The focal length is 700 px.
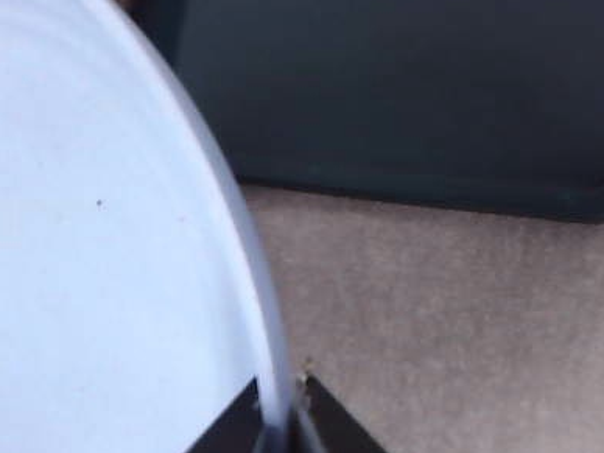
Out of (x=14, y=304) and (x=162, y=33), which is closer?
(x=14, y=304)

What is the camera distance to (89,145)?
0.523 feet

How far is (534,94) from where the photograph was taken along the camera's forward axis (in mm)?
306

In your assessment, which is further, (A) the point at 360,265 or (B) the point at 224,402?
(A) the point at 360,265

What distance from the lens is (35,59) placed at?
162 millimetres

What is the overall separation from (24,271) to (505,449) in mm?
192

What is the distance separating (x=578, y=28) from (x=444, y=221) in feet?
0.326

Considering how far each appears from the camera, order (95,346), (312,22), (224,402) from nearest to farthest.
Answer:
(224,402) < (95,346) < (312,22)

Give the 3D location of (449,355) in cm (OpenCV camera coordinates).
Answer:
(6.1, 5.3, 28.9)

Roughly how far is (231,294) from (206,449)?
0.163ft

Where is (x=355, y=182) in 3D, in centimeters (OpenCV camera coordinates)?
(2.4, -2.0, 31.7)

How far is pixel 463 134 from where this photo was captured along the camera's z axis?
311mm

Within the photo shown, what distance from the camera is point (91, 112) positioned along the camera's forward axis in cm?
15.7

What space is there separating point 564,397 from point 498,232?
2.79 inches

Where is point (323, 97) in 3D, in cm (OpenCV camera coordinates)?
(1.0, -6.2, 33.9)

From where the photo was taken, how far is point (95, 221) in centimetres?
16.3

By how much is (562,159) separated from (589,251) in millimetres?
39

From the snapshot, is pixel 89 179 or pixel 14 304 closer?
pixel 89 179

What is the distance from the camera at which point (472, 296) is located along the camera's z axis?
0.292 meters

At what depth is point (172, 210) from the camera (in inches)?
5.86

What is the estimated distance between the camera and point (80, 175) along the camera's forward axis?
16.3 centimetres

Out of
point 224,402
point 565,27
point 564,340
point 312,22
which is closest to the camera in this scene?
point 224,402
